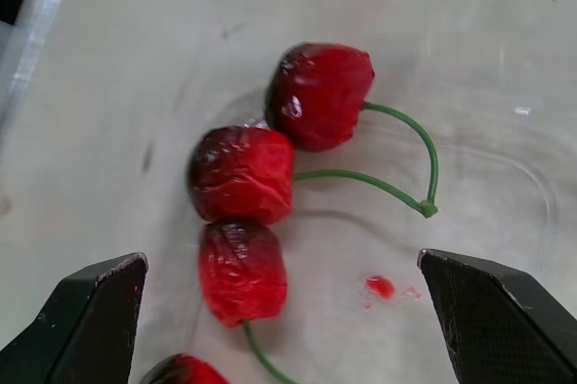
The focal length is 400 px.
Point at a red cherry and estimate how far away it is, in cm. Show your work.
Pixel: (321, 84)
Edges: (297, 147), (335, 44)
Size in the image = √((335 − 297)² + (147 − 44)²) = 110 px
Physical size ≈ 3.0 cm
Depth = focal length × physical size / size in the image = 400 × 3.0 / 110 = 10.9 cm
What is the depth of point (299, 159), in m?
0.127
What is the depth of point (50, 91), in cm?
14.0
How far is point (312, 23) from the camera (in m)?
0.131
